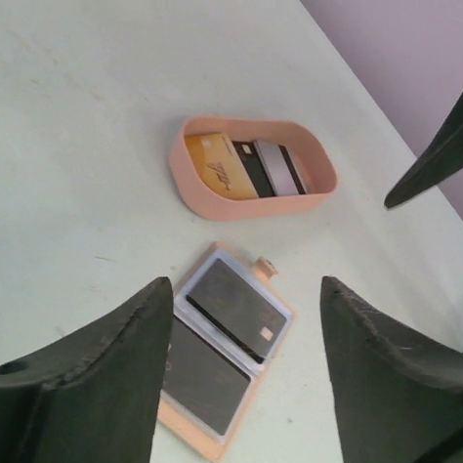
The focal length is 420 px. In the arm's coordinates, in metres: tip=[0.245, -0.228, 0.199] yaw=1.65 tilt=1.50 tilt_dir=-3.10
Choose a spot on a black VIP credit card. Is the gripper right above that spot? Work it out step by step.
Black VIP credit card: pixel (206, 383)
Where the gripper would land: (111, 402)
Offset right in the image ≈ 0.066 m
Offset up in the image ≈ 0.021 m
Image right, in the arm's axes = (cos(yaw), sin(yaw)) = (cos(1.65), sin(1.65)) = (-0.079, 0.997)
Image up, in the arm's axes = (-sin(yaw), cos(yaw)) = (-0.997, -0.079)
Move = offset right × image right + offset up × image up = 0.066 × (-0.079, 0.997) + 0.021 × (-0.997, -0.079) = (-0.026, 0.064) m
Target = tip + move = (0.245, -0.228) + (-0.026, 0.064) = (0.219, -0.164) m
Length of the move = √((-0.026)² + 0.064²) = 0.069 m
Lined up (within 0.02 m)? 0.069 ≥ 0.02, so no
